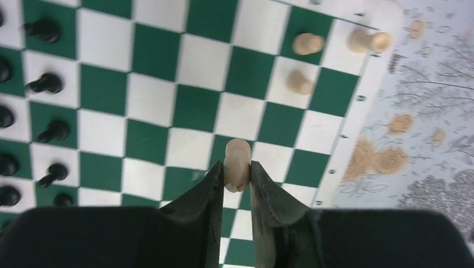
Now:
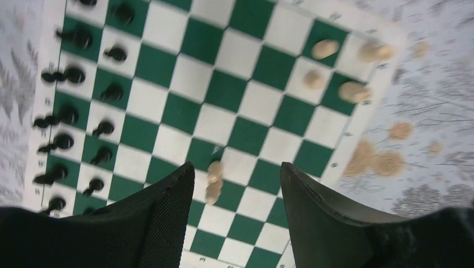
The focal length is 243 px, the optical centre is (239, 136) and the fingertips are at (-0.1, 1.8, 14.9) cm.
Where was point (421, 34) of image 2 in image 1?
[416, 11]
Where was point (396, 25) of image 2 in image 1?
[389, 2]
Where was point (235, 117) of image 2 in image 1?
[212, 137]
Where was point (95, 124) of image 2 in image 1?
[43, 170]
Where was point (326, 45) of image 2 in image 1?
[309, 40]
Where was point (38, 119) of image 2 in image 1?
out of view
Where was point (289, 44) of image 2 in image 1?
[264, 44]
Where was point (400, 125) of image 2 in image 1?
[400, 118]
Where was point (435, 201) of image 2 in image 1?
[441, 190]
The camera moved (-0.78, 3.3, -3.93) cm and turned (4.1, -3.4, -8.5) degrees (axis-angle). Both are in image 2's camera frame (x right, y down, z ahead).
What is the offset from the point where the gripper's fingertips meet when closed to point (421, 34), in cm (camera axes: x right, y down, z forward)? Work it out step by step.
Same point in image 1: (416, 11)
Lens distortion: small
Corrected for the turn = (416, 11) rotated by (-4.1, 3.4, 8.5) degrees = (449, 55)
Parallax in x = 449 - 421 = 28 px
Pixels from centre = 449 - 239 = 210 px
Depth = (focal length · move right - pixels from centre · move ahead) / parallax = (243 · (-0.78) - 210 · (-3.93)) / 28 = (-189.54 - (-825.3)) / 28 = 635.76 / 28 = 22.7 cm
Right of the camera ≈ 17.3 cm
Down from the camera ≈ -9.7 cm
Offset = (right, down, depth) - fingertips = (17.3, -9.7, 22.7) - (-0.1, 1.8, 14.9) = (17.4, -11.5, 7.8) cm
Is that point where the fingertips would close? no
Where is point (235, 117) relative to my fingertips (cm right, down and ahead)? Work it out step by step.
Same point in image 1: (212, 137)
Lens distortion: small
Corrected for the turn = (212, 137) rotated by (-4.1, 3.4, 8.5) degrees = (225, 151)
Parallax in y = 151 - 117 = 34 px
Pixels from centre = 151 - 136 = 15 px
Depth = (focal length · move down - pixels from centre · move ahead) / parallax = (243 · 3.3 - 15 · (-3.93)) / 34 = (801.9 - (-58.95)) / 34 = 860.85 / 34 = 25.3 cm
Right of the camera = (x - centre x) · depth / focal length = (235 - 239) · 25.3 / 243 = -0.4 cm
Down from the camera = (y - centre y) · depth / focal length = (117 - 136) · 25.3 / 243 = -2.0 cm
Offset = (right, down, depth) - fingertips = (-0.4, -2.0, 25.3) - (-0.1, 1.8, 14.9) = (-0.3, -3.8, 10.4) cm
Is that point where the fingertips would close? no
